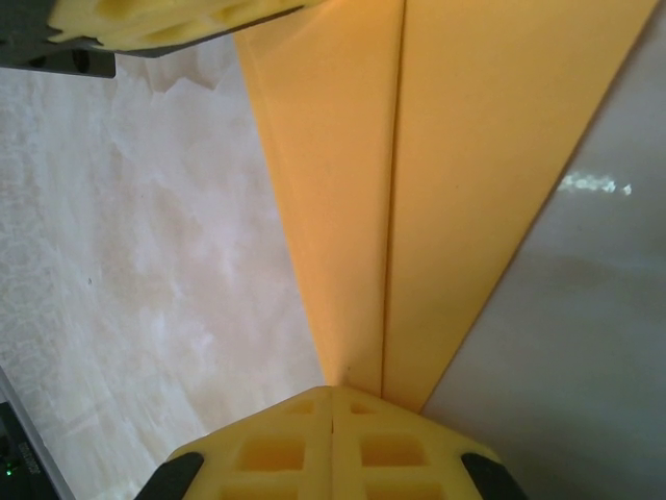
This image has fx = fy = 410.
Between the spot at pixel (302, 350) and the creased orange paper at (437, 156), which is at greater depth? The spot at pixel (302, 350).
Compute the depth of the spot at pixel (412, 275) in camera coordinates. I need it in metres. Approximately 0.075 metres.
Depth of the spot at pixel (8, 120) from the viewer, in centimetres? Approximately 24.5 centimetres.
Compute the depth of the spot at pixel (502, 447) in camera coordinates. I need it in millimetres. Approximately 70 millimetres.
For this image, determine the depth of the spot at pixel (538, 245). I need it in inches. Approximately 2.4 inches.
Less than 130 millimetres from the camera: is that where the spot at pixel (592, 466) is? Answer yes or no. Yes.
